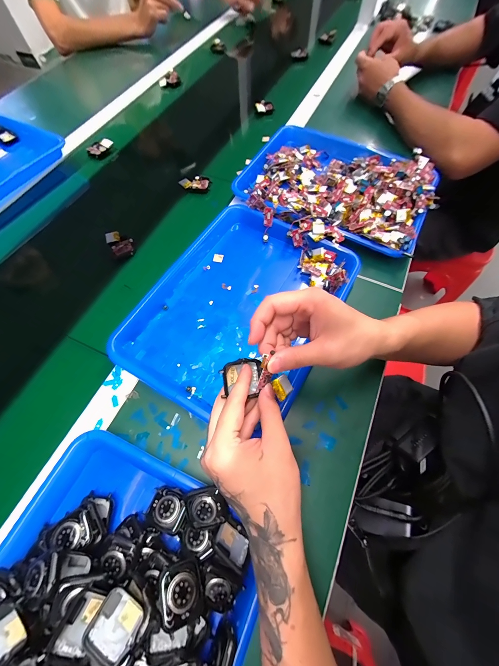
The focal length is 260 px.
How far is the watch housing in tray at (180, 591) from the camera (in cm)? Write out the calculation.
Opposite edges: (178, 561), (182, 626)
True size ≈ 5.7 cm
Apparent size = sqrt((182 - 178)^2 + (626 - 561)^2) = 65 px
Distance = focal length * true size / apparent size = 260 * 5.7 / 65 = 22.8 cm
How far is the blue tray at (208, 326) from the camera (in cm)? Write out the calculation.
Opposite edges: (277, 222), (153, 389)
True size ≈ 30.9 cm
Apparent size = sqrt((277 - 153)^2 + (389 - 222)^2) = 208 px
Distance = focal length * true size / apparent size = 260 * 30.9 / 208 = 38.6 cm
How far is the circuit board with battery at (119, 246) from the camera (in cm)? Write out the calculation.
Opposite edges: (106, 243), (133, 243)
True size ≈ 4.9 cm
Apparent size = 133 - 106 = 27 px
Distance = focal length * true size / apparent size = 260 * 4.9 / 27 = 47.2 cm
